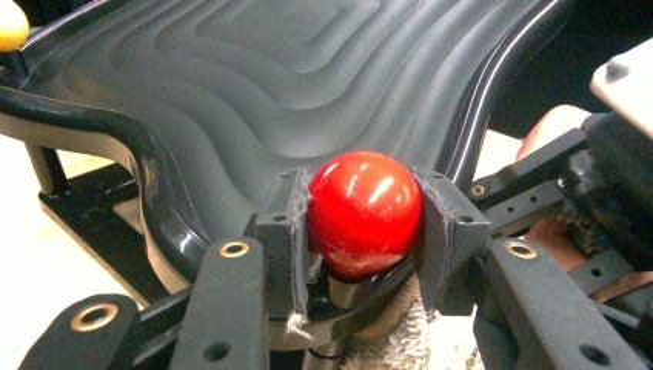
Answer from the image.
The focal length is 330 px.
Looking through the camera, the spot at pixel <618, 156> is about 0.11 meters away.
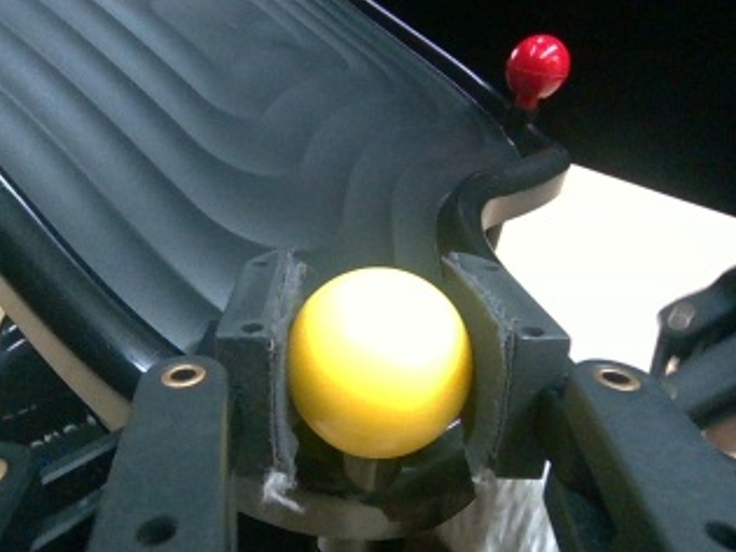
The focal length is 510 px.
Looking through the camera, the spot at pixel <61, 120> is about 0.15 meters away.
